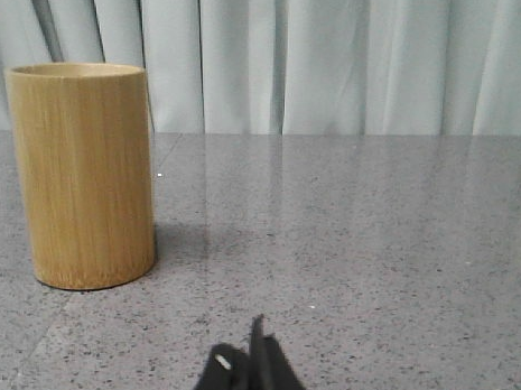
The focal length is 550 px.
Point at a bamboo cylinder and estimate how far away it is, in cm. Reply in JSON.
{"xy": [78, 115], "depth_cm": 30.7}
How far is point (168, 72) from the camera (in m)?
0.737
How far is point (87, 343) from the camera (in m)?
0.294
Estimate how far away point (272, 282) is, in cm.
35.7
